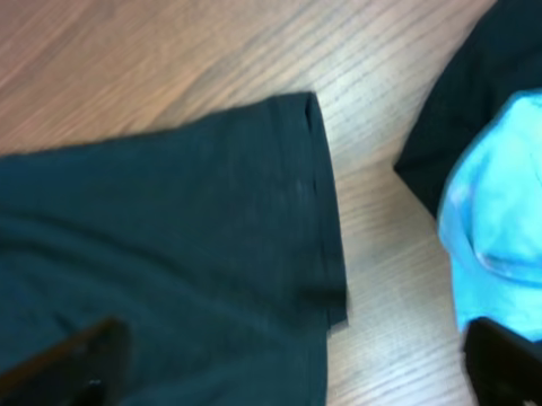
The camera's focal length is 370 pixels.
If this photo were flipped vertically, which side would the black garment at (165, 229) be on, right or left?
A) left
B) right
A) left

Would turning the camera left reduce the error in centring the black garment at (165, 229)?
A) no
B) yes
B) yes

